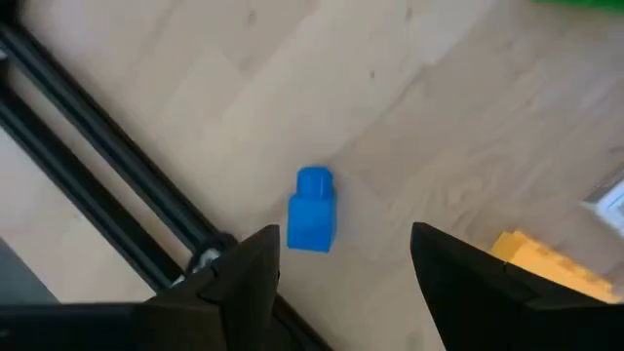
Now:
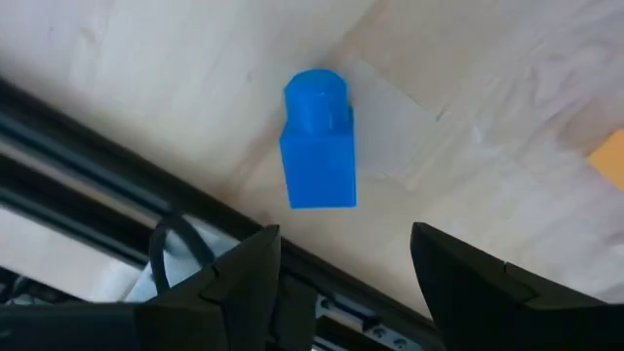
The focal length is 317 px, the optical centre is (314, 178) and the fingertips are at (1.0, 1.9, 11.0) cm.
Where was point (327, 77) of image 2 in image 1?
[322, 170]
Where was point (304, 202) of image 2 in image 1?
[295, 241]
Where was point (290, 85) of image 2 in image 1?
[300, 171]
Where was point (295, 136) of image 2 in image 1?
[299, 199]
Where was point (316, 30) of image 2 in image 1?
[320, 145]
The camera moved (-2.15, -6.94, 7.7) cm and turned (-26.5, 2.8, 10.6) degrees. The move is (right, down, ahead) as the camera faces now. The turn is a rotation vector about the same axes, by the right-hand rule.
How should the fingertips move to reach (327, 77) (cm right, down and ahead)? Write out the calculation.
Same point in image 1: (322, 170)
Lens distortion: small
Corrected for the turn = (322, 170) rotated by (26.5, -2.8, -10.6) degrees = (290, 11)
Parallax in y = 11 - 77 = -66 px
Pixels from centre = 11 - 178 = -167 px
Depth = (focal length · move down - pixels from centre · move ahead) / parallax = (317 · (-6.94) - (-167) · 7.7) / (-66) = (-2199.98 - (-1285.9)) / (-66) = -914.08 / (-66) = 13.8 cm
Right of the camera = (x - centre x) · depth / focal length = (327 - 314) · 13.8 / 317 = 0.6 cm
Down from the camera = (y - centre y) · depth / focal length = (77 - 178) · 13.8 / 317 = -4.4 cm
Offset = (right, down, depth) - fingertips = (0.6, -4.4, 13.8) - (1.0, 1.9, 11.0) = (-0.4, -6.3, 2.8) cm
Between the fingers? no
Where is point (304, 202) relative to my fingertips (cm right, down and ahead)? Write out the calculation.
Same point in image 1: (295, 241)
Lens distortion: small
Corrected for the turn = (295, 241) rotated by (26.5, -2.8, -10.6) degrees = (277, 96)
Parallax in y = 96 - 202 = -106 px
Pixels from centre = 96 - 178 = -82 px
Depth = (focal length · move down - pixels from centre · move ahead) / parallax = (317 · (-6.94) - (-82) · 7.7) / (-106) = (-2199.98 - (-631.4)) / (-106) = -1568.58 / (-106) = 14.8 cm
Right of the camera = (x - centre x) · depth / focal length = (304 - 314) · 14.8 / 317 = -0.5 cm
Down from the camera = (y - centre y) · depth / focal length = (202 - 178) · 14.8 / 317 = 1.1 cm
Offset = (right, down, depth) - fingertips = (-0.5, 1.1, 14.8) - (1.0, 1.9, 11.0) = (-1.5, -0.8, 3.8) cm
Between the fingers? no
